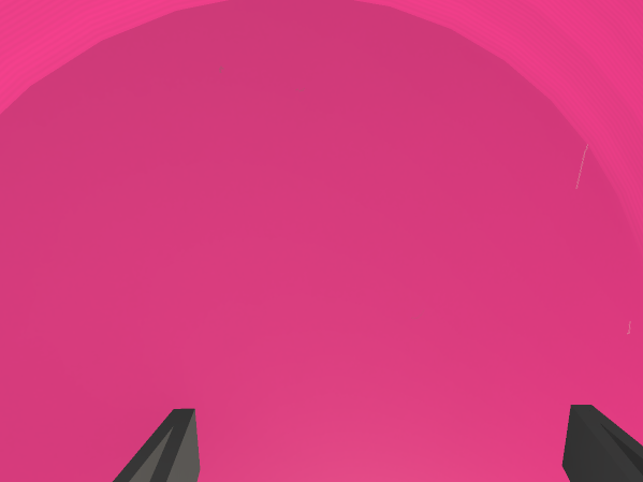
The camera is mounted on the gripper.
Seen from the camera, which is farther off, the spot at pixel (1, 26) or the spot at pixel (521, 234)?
spot at pixel (521, 234)
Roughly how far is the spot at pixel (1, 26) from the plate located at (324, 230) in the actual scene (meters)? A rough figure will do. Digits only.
0.06
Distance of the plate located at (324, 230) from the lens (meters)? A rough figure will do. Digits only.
0.11
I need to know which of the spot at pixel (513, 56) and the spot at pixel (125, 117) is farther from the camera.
spot at pixel (513, 56)
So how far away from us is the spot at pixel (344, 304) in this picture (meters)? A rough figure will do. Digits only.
0.11
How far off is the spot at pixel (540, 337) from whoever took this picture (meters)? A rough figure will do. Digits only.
0.13
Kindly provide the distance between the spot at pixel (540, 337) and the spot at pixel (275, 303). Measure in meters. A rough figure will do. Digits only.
0.06
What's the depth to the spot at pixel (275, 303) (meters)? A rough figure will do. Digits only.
0.11
